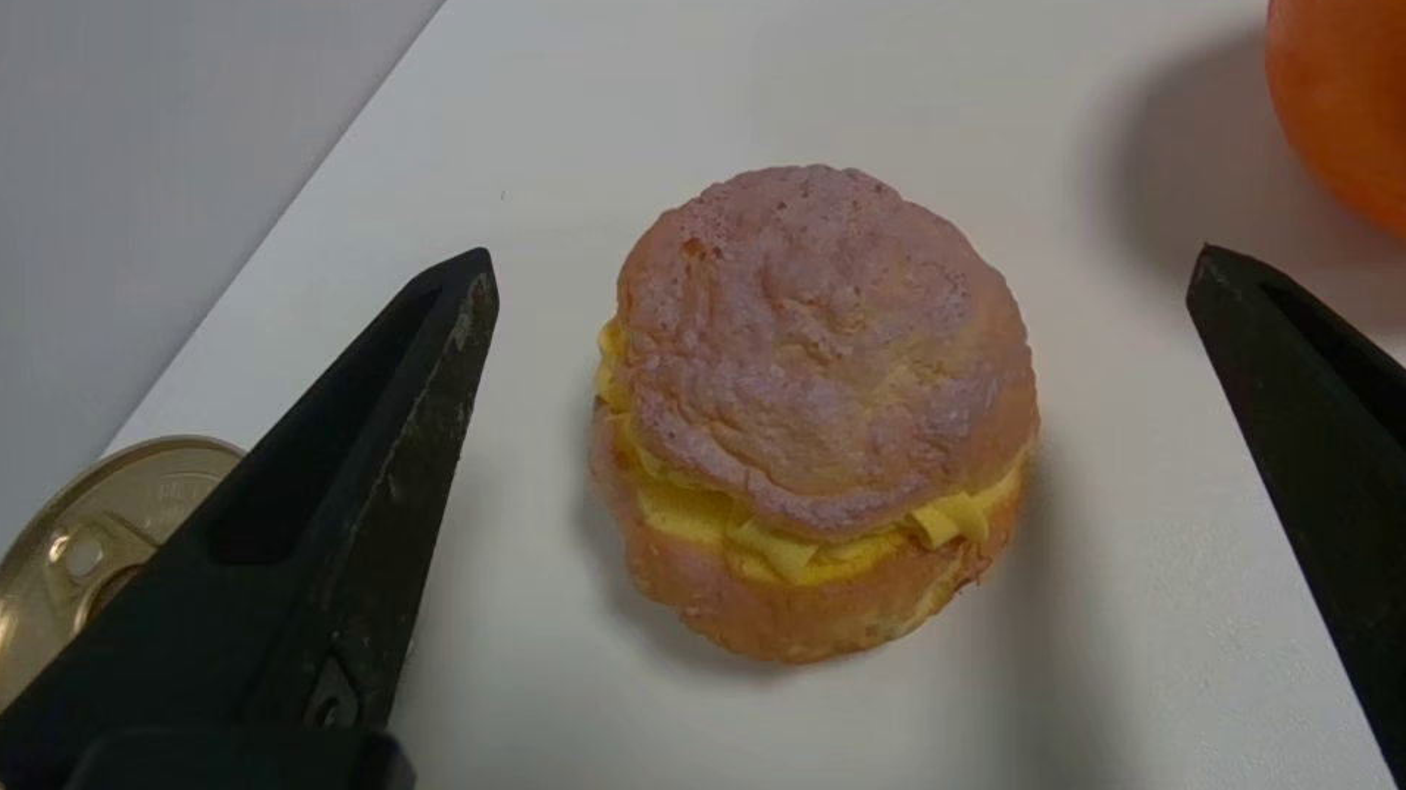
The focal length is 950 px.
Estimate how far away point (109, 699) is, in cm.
6.3
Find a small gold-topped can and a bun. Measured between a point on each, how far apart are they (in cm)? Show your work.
Small gold-topped can: pixel (52, 561), depth ~ 16.8 cm
Bun: pixel (814, 413), depth ~ 12.7 cm
Difference across the image ~ 13.8 cm
Depth difference = 16.8 - 12.7 = 4.1 cm
Total distance = sqrt(difference across the image**2 + depth difference**2) = sqrt(13.8**2 + 4.1**2) = 14.4 cm
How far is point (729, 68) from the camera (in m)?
0.229
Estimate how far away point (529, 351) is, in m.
0.212
